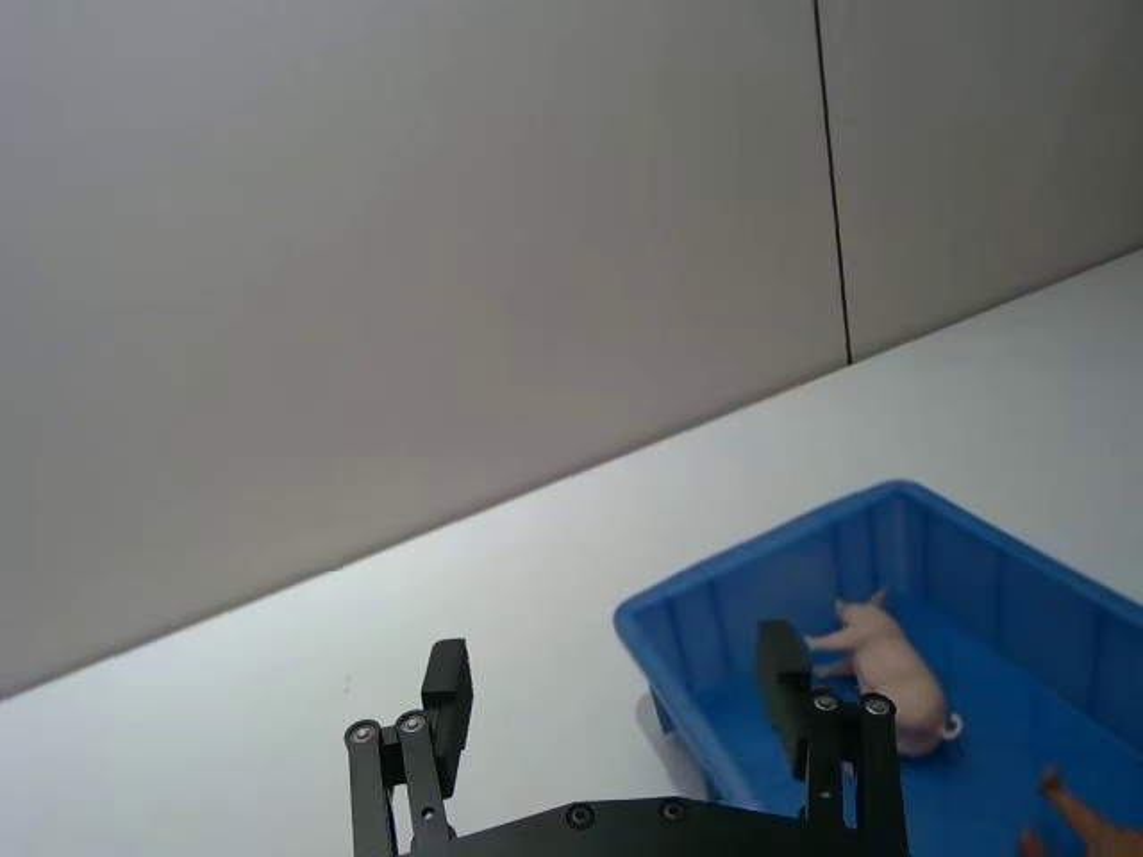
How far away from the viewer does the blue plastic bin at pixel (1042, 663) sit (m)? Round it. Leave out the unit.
0.31
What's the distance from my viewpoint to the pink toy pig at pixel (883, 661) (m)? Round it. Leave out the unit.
0.32
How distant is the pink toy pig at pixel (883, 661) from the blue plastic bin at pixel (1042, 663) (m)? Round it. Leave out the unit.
0.07
